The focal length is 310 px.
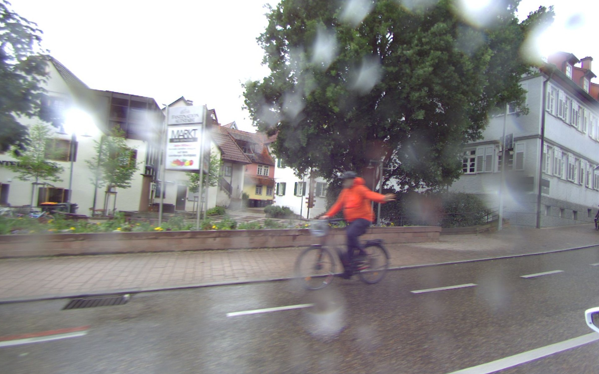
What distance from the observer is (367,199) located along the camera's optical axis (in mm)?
5638

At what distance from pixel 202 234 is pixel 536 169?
51.3 ft

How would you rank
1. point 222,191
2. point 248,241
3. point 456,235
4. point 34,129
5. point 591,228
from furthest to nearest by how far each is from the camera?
point 222,191, point 34,129, point 591,228, point 456,235, point 248,241

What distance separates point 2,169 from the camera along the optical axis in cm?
2077

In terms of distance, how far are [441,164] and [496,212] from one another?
3154 millimetres

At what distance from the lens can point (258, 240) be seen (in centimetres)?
814

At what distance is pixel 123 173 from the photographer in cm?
1944

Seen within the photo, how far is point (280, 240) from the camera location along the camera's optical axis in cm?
833

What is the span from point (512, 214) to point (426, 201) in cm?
525

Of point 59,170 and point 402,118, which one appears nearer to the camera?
point 402,118

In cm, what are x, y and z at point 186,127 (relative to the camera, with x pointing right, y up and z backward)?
(-323, 163, -884)

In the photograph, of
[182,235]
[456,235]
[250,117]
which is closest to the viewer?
[182,235]

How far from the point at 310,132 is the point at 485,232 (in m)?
7.93

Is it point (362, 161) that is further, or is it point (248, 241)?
point (362, 161)

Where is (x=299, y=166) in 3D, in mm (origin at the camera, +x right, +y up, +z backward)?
(11, 1047, -16477)

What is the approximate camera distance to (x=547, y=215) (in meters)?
15.5

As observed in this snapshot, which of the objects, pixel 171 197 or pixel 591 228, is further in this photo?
pixel 171 197

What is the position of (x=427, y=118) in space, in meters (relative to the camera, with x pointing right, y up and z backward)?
(4.59, 2.38, -11.10)

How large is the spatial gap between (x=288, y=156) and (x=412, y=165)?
6.32m

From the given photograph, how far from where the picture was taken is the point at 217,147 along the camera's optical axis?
103 feet

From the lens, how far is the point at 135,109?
86.3 feet

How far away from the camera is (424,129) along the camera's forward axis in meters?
11.8

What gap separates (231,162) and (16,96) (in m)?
26.7
